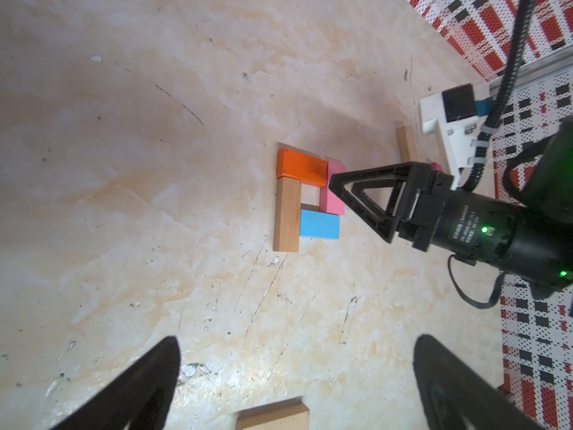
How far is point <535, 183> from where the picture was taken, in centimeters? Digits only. 17.5
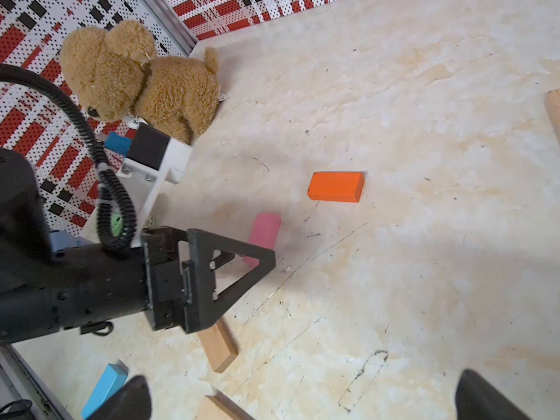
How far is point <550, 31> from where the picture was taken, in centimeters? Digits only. 31.9
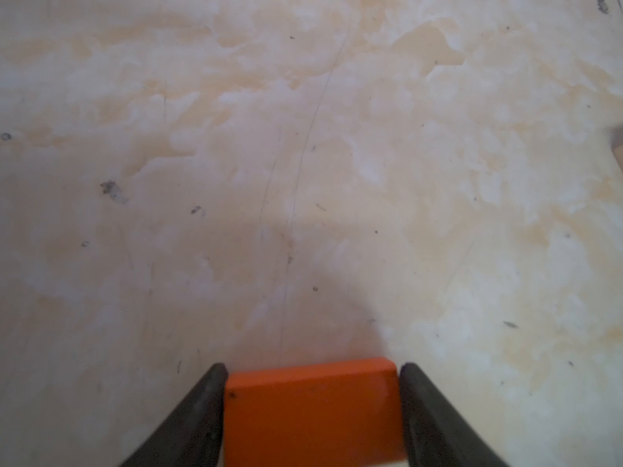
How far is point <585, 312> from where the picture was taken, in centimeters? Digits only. 13.0
